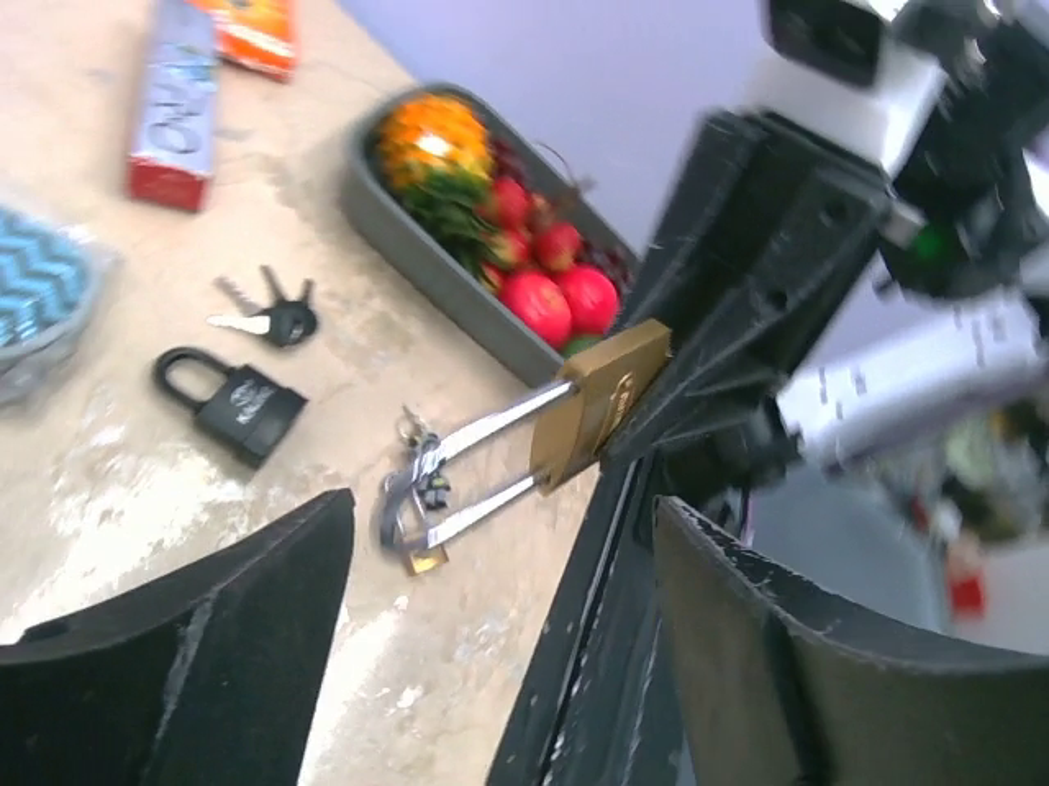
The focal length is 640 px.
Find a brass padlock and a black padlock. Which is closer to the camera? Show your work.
Brass padlock: pixel (581, 408), depth ≈ 20.5 cm
Black padlock: pixel (253, 410), depth ≈ 39.8 cm
Comparison: 20.5 < 39.8
Answer: brass padlock
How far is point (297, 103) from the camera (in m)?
0.600
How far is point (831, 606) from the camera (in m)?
0.083
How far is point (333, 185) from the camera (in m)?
0.577
